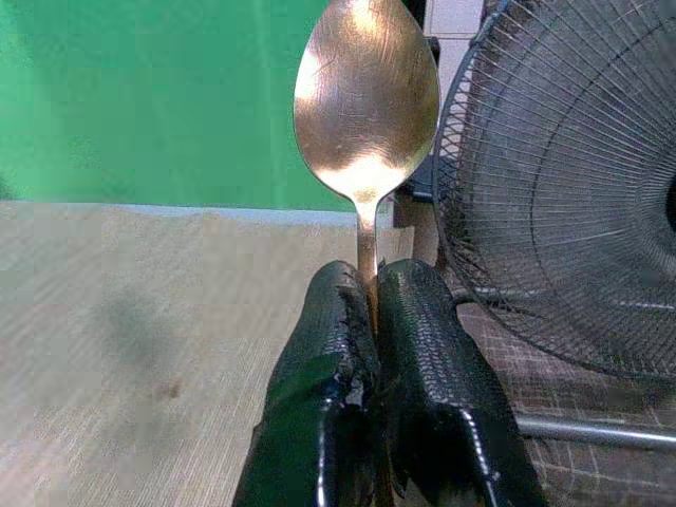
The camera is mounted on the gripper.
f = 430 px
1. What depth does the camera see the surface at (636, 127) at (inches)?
approx. 13.2 inches
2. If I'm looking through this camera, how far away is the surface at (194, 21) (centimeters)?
approx. 24.5 centimeters
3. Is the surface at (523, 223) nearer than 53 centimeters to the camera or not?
yes
